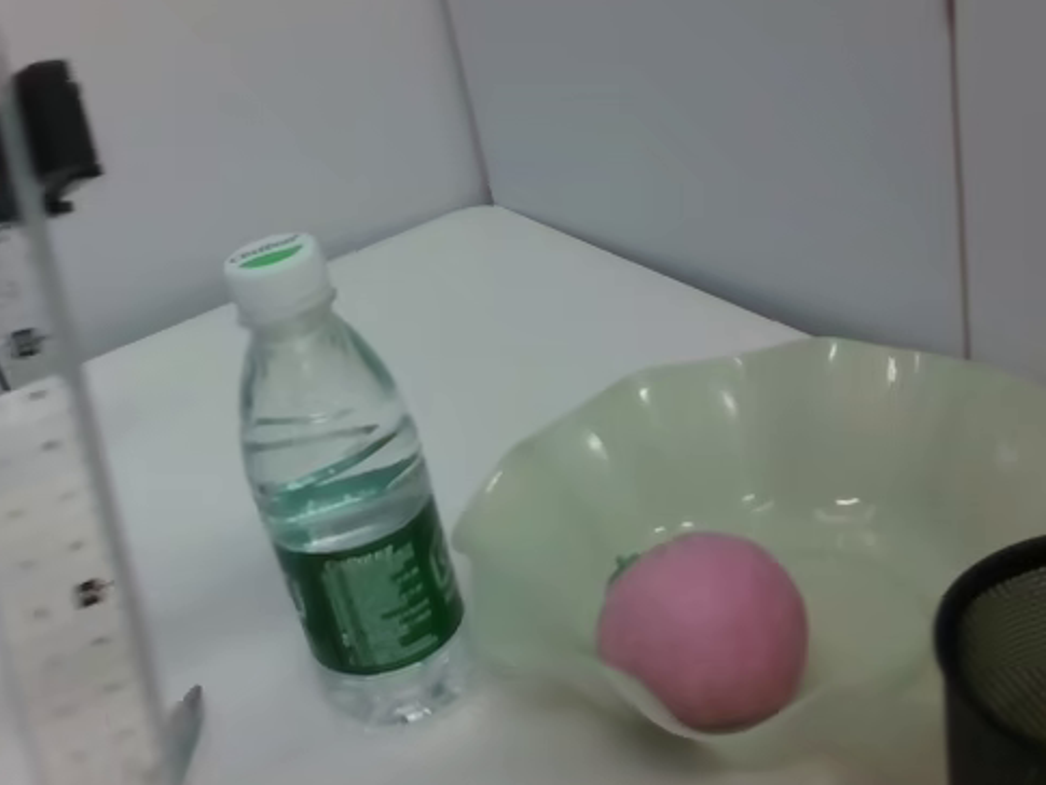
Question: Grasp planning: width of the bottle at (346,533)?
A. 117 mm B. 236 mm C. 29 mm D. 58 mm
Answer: D

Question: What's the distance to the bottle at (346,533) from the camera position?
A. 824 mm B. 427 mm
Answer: B

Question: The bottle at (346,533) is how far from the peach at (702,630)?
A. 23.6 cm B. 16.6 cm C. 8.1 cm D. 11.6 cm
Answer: D

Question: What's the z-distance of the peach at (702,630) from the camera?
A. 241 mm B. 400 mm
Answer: B

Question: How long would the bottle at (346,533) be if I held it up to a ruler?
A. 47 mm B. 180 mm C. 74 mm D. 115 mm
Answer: B

